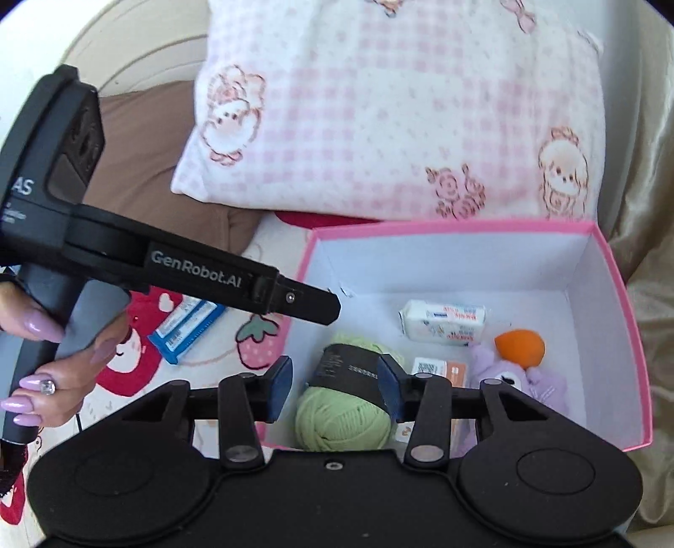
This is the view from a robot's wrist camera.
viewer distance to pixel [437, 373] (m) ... 0.26
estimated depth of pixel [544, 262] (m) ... 0.27
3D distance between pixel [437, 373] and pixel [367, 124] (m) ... 0.31
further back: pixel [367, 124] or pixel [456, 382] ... pixel [367, 124]
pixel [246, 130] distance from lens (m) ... 0.37
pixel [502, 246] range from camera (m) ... 0.27
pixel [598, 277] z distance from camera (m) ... 0.21
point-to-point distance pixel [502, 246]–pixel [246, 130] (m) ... 0.34
